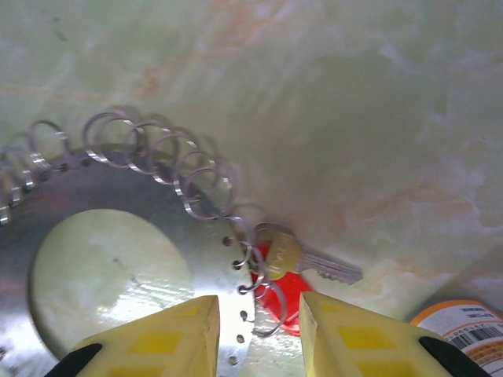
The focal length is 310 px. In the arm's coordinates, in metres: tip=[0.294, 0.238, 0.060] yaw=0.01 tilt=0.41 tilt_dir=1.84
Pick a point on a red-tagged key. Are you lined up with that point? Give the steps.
Red-tagged key: pixel (284, 255)
Going straight down, the gripper lands at: (270, 265)
Offset right in the image: about 0.006 m
Offset up in the image: about 0.004 m
Image right, in the arm's axes = (cos(yaw), sin(yaw)) = (cos(0.01), sin(0.01)) = (1.000, 0.010)
Image up, in the arm's axes = (-sin(yaw), cos(yaw)) = (-0.010, 1.000)
Move = offset right * image right + offset up * image up = 0.006 * (1.000, 0.010) + 0.004 * (-0.010, 1.000) = (0.006, 0.004) m
Goal = tip + move = (0.294, 0.238) + (0.006, 0.004) = (0.300, 0.242) m
Distance to move = sqrt(0.006^2 + 0.004^2) = 0.007 m
Lined up (within 0.02 m)? 0.007 < 0.02, so yes
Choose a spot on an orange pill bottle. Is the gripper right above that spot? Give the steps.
Orange pill bottle: pixel (464, 330)
Going straight down, the gripper lands at: (270, 265)
Offset right in the image: about 0.072 m
Offset up in the image: about -0.018 m
Image right, in the arm's axes = (cos(yaw), sin(yaw)) = (cos(0.01), sin(0.01)) = (1.000, 0.010)
Image up, in the arm's axes = (-sin(yaw), cos(yaw)) = (-0.010, 1.000)
Move = offset right * image right + offset up * image up = 0.072 * (1.000, 0.010) + (-0.018) * (-0.010, 1.000) = (0.072, -0.017) m
Goal = tip + move = (0.294, 0.238) + (0.072, -0.017) = (0.366, 0.221) m
Distance to move = sqrt(0.072^2 + (-0.017)^2) = 0.074 m
Lined up (within 0.02 m)? 0.074 >= 0.02, so no
